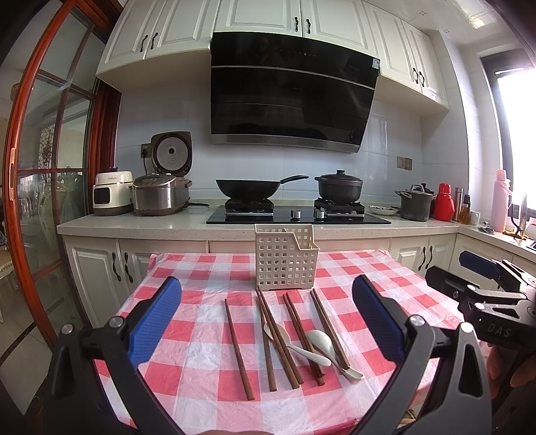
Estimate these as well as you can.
The direct distance between the white spoon at (321, 360) and the basket at (285, 250) works out to 26.6 cm.
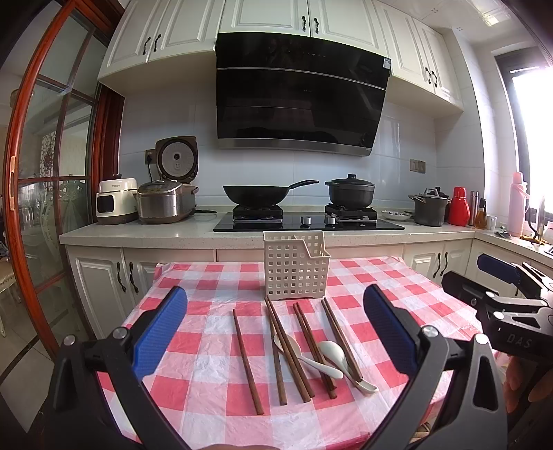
The direct distance between the white spoon at (333, 372) and the cloth at (198, 385) works out to 18.6 cm.
